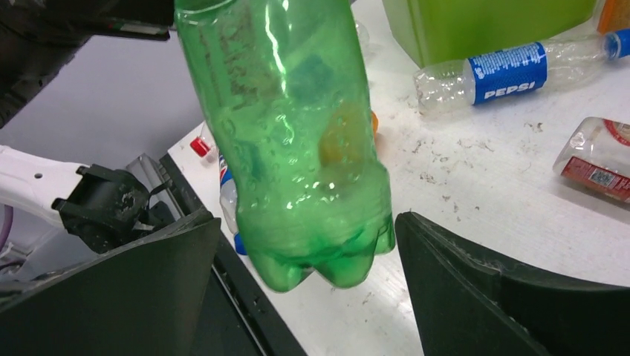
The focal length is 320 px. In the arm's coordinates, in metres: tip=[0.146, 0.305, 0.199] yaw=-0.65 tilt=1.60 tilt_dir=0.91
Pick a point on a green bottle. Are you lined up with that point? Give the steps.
Green bottle: pixel (272, 51)
Spot straight below the gripper: (306, 216)
Offset right in the picture ≈ 0.022 m (measured in the arm's xy plane; from this camera angle, the point appears left of the landing spot)
Offset up in the picture ≈ 0.004 m
Picture right, in the arm's axes = (cos(yaw), sin(yaw)) = (cos(-0.65), sin(-0.65)) = (0.796, -0.605)
Picture up, in the arm's axes = (-sin(yaw), cos(yaw)) = (0.605, 0.796)
Move = offset right × picture right + offset up × picture up = 0.022 × (0.796, -0.605) + 0.004 × (0.605, 0.796) = (0.020, -0.010) m
Goal = tip + move = (0.146, 0.305) + (0.020, -0.010) = (0.166, 0.295) m
Distance to move = √(0.020² + (-0.010)²) = 0.022 m
Lined up (within 0.02 m)? 0.022 ≥ 0.02, so no
